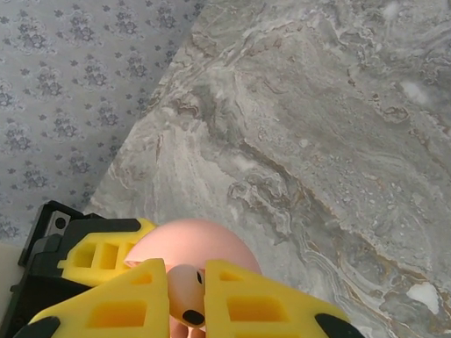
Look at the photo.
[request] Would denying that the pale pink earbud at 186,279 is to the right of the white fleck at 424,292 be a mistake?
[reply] No
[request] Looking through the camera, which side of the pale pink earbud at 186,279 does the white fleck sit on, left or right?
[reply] Right
